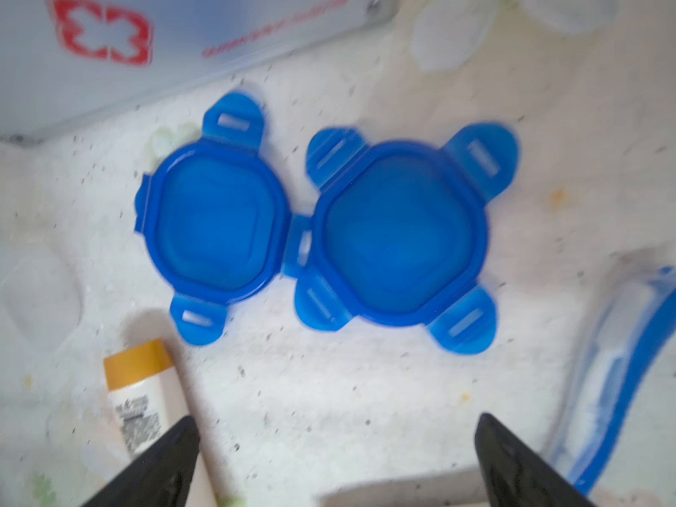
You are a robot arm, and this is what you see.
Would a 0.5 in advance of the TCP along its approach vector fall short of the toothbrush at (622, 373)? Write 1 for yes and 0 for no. 1
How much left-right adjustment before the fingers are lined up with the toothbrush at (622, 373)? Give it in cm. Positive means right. +12.6
